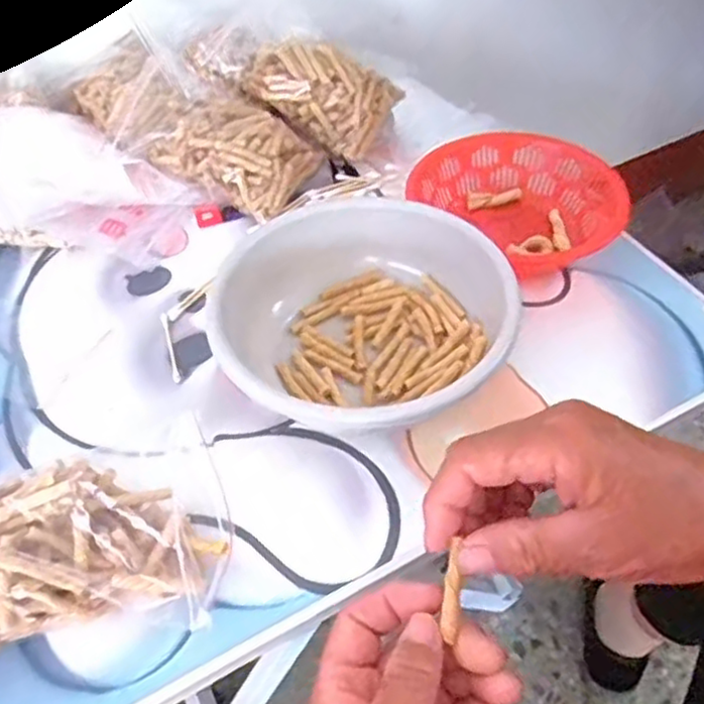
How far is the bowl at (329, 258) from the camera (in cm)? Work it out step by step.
Endpoints: (204, 312), (521, 310)
Physical size ~ 21.1 cm
Size in the image = sqrt((521 - 204)**2 + (312 - 310)**2) = 317 px
Focal length ~ 690 px
Depth = focal length * physical size / size in the image = 690 * 21.1 / 317 = 45.9 cm
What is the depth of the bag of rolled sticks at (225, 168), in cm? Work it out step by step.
Endpoints: (179, 121), (299, 189)
Physical size ~ 12.1 cm
Size in the image = sqrt((299 - 179)**2 + (189 - 121)**2) = 138 px
Depth = focal length * physical size / size in the image = 690 * 12.1 / 138 = 60.5 cm
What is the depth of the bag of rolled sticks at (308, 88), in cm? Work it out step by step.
Endpoints: (203, 33), (377, 143)
Physical size ~ 18.7 cm
Size in the image = sqrt((377 - 203)**2 + (143 - 33)**2) = 206 px
Depth = focal length * physical size / size in the image = 690 * 18.7 / 206 = 62.6 cm
